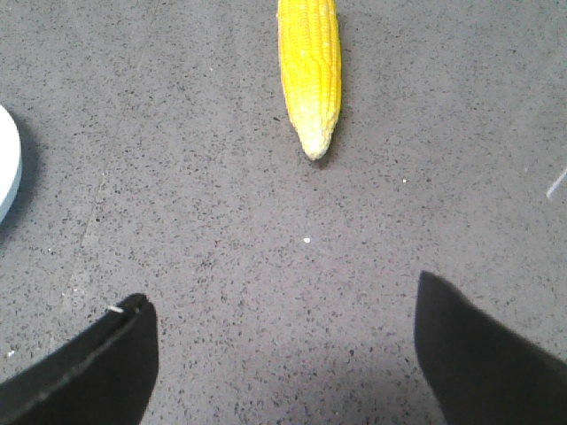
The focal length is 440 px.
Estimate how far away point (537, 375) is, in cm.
7.2
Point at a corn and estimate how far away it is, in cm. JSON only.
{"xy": [307, 24], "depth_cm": 34.5}
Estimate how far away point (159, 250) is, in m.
0.287
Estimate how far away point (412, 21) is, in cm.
42.3
